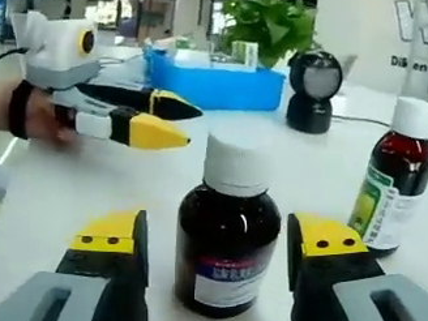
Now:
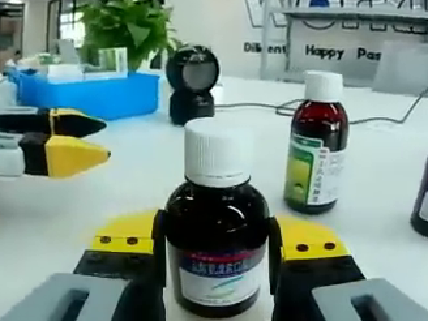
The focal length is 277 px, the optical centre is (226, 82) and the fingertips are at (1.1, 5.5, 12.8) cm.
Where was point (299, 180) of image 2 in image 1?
[361, 216]
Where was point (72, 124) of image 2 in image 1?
[169, 107]
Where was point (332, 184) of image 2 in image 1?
[392, 230]
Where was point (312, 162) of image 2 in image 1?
[378, 200]
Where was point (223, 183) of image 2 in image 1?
[235, 192]
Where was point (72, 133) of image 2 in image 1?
[164, 115]
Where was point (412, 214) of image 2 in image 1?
out of view
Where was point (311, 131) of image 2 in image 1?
[387, 165]
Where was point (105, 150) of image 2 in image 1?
[185, 136]
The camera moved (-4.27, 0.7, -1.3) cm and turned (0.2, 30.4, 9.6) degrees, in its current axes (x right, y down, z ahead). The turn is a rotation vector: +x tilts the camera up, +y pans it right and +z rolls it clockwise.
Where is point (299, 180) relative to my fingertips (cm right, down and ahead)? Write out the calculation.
Same point in image 1: (361, 216)
Lens distortion: too large to triangulate
Depth ≈ 20.2 cm
Right of the camera ≈ 5.7 cm
Down from the camera ≈ 7.7 cm
Offset = (right, down, depth) - fingertips = (5.7, 7.7, 20.2) - (1.1, 5.5, 12.8) = (4.6, 2.2, 7.4) cm
Between the fingers? no
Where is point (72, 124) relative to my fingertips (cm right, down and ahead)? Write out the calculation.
Same point in image 1: (169, 107)
Lens distortion: too large to triangulate
Depth ≈ 22.9 cm
Right of the camera ≈ -14.4 cm
Down from the camera ≈ 3.9 cm
Offset = (right, down, depth) - fingertips = (-14.4, 3.9, 22.9) - (1.1, 5.5, 12.8) = (-15.5, -1.6, 10.1) cm
Between the fingers? no
